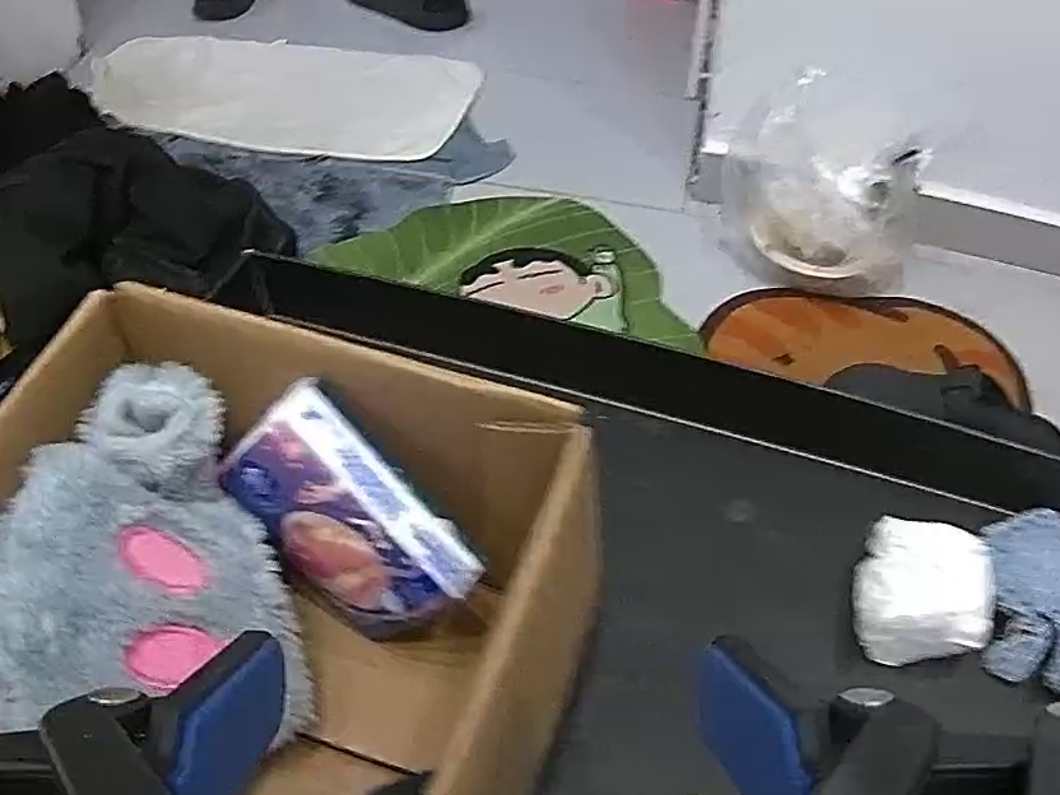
farther target (the black tray at (x=743, y=487), the purple tissue pack at (x=333, y=505)) = The black tray.
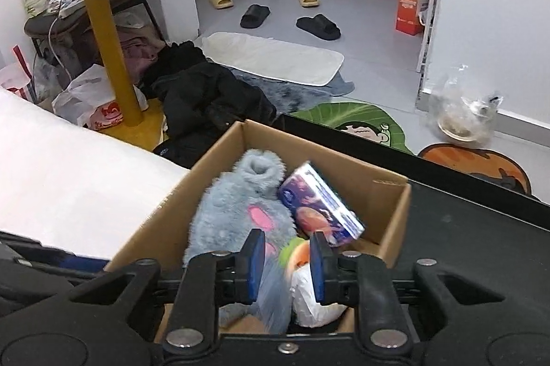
farther target (the purple tissue pack at (x=315, y=206), the plastic bag at (x=460, y=111)) = The plastic bag.
